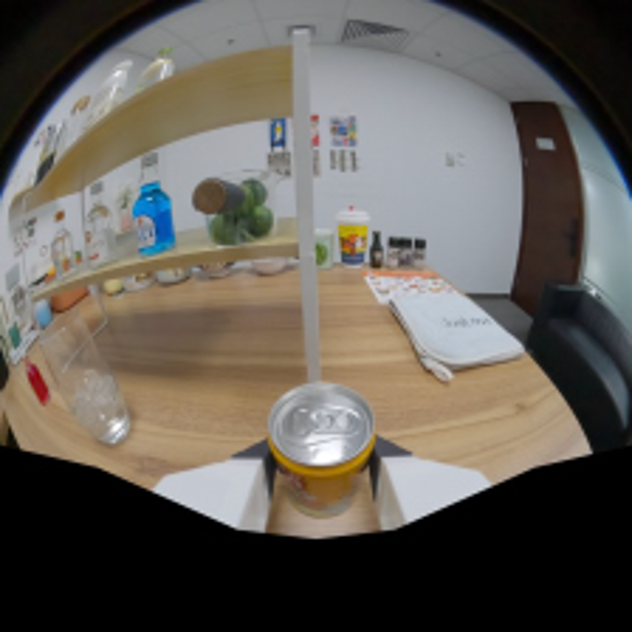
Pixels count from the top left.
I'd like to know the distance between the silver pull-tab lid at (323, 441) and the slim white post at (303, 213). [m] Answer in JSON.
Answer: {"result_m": 0.135}
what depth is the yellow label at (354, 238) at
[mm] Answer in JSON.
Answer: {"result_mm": 584}
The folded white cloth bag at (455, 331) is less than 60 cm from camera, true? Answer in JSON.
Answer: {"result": true}
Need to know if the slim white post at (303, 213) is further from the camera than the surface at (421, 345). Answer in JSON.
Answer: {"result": false}
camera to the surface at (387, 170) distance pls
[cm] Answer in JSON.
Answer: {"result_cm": 166.9}
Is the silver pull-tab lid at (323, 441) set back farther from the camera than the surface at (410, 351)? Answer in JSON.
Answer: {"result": false}
